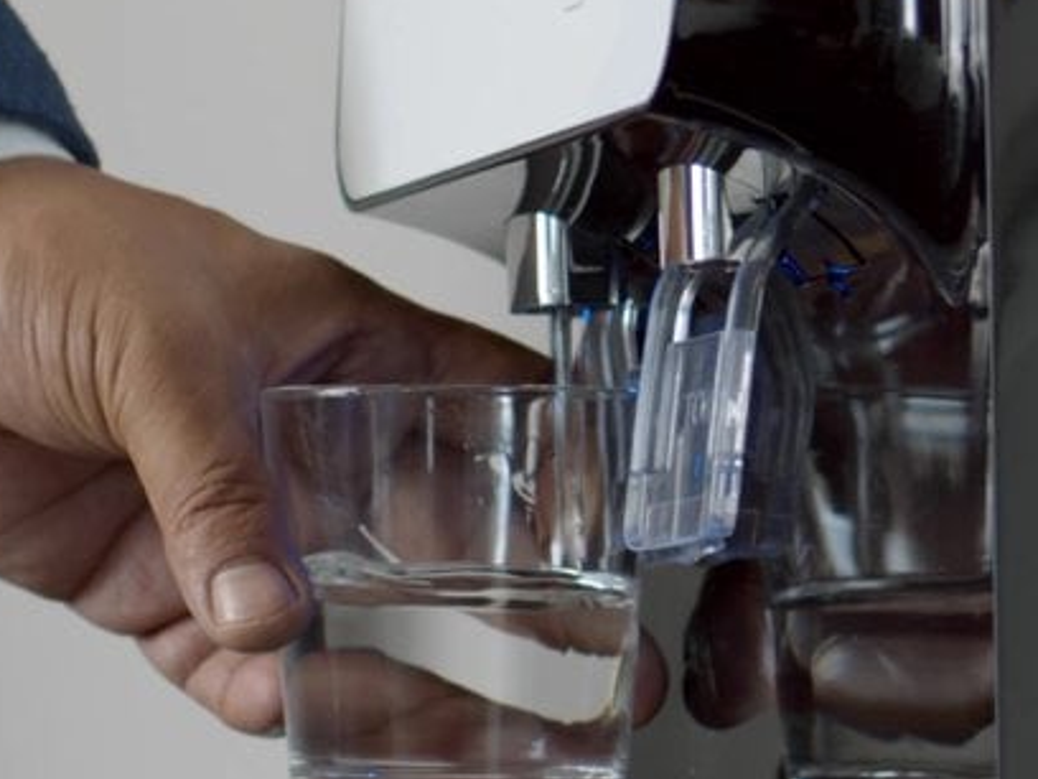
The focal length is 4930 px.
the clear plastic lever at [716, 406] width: 3 centimetres
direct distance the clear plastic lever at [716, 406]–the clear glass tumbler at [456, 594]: 7 centimetres
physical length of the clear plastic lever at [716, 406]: 7 centimetres
